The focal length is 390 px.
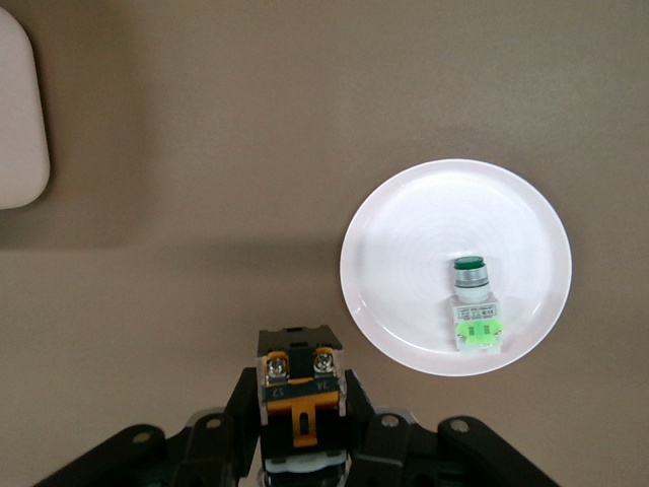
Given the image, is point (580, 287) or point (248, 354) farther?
point (248, 354)

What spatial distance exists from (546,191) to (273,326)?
0.886 feet

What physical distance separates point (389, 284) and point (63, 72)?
38.4cm

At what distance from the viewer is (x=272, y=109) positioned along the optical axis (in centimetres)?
35.1

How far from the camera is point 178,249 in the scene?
0.39m

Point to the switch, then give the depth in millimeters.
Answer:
(298, 398), 126 millimeters

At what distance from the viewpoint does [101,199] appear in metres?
0.40

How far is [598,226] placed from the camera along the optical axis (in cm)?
31.0

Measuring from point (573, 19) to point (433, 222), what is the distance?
0.18 meters

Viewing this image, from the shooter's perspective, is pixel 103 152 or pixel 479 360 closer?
pixel 479 360

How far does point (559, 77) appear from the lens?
299mm

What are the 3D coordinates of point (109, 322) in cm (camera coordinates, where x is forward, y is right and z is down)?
(42.8, -23.9, 8.5)

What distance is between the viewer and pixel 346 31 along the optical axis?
326mm

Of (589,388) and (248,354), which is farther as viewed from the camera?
(248,354)

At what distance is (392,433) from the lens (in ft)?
0.36

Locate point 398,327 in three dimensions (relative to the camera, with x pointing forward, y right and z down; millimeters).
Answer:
(352, 64, 74)

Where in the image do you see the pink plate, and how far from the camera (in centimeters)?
[406,253], 34.1 centimeters

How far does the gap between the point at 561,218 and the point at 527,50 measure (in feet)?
0.44

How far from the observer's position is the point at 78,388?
45.4 centimetres
